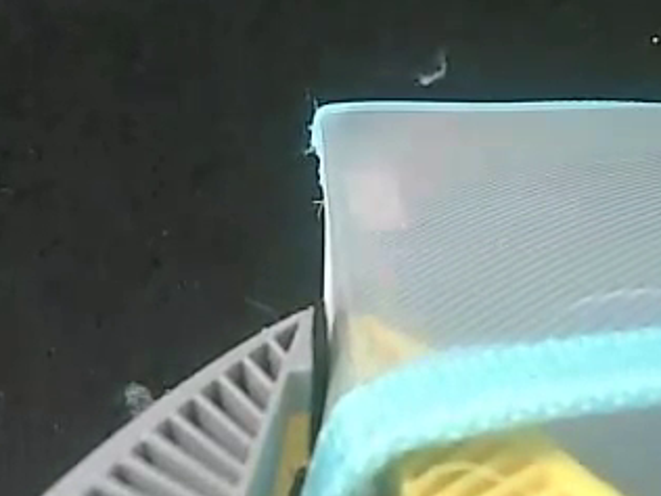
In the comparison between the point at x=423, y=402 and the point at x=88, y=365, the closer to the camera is the point at x=423, y=402.
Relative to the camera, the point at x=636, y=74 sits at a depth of 28.4 centimeters.
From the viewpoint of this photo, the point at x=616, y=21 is 28.5 centimeters away.
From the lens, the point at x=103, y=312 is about 29.2 centimeters away.
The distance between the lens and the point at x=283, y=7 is 29.5 centimeters.
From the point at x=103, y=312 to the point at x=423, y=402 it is 20.2 centimeters.
